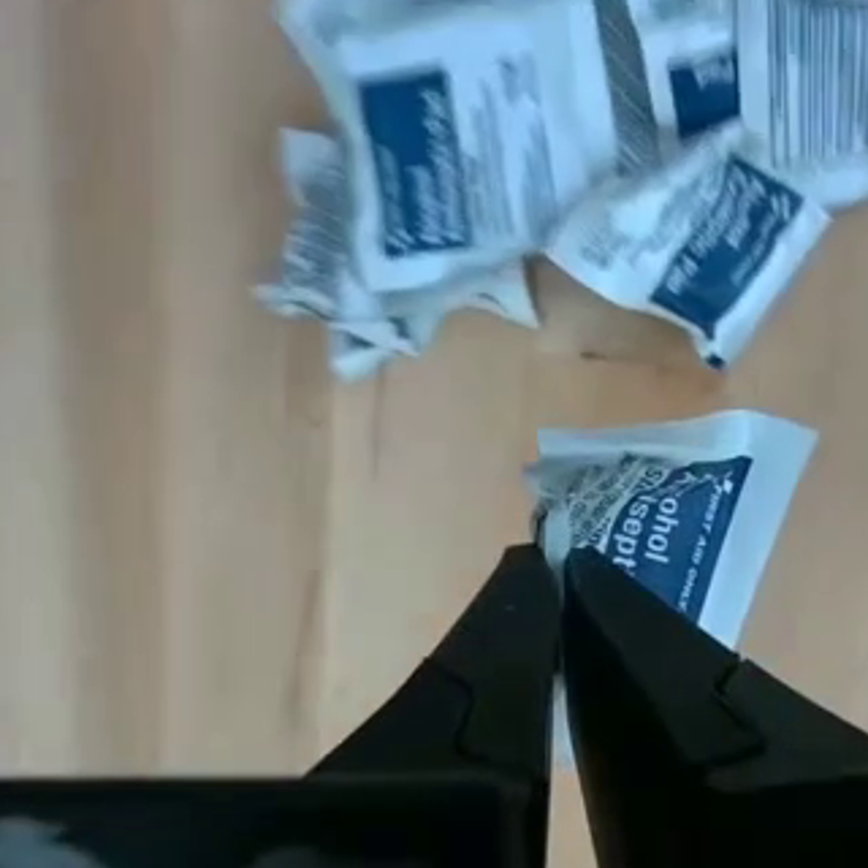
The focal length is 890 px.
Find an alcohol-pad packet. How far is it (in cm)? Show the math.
Position in the image: (533, 93)
Edges: (352, 167), (735, 77)
Size in pixels = √((735 - 352)² + (167 - 77)²) = 393 px
Real size ≈ 8.0 cm
Distance from the camera = focal length × real size / size in pixels = 890 × 8.0 / 393 = 18.1 cm
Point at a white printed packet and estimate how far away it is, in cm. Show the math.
Position in the image: (690, 237)
Edges: (636, 308), (752, 144)
Size in pixels = √((752 - 636)² + (308 - 144)²) = 201 px
Real size ≈ 4.2 cm
Distance from the camera = focal length × real size / size in pixels = 890 × 4.2 / 201 = 18.6 cm
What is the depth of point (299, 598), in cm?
24.2
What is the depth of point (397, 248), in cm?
18.8
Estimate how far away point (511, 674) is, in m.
0.074
